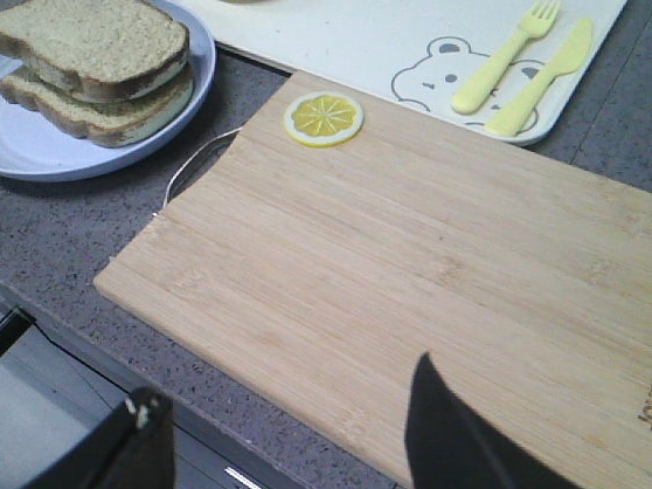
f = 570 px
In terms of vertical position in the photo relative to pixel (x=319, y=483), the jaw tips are further up.
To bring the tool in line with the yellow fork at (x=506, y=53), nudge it right.
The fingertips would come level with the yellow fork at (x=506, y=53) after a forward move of 39.9 centimetres.
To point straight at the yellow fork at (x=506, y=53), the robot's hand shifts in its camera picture up.
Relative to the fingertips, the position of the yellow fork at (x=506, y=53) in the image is higher.
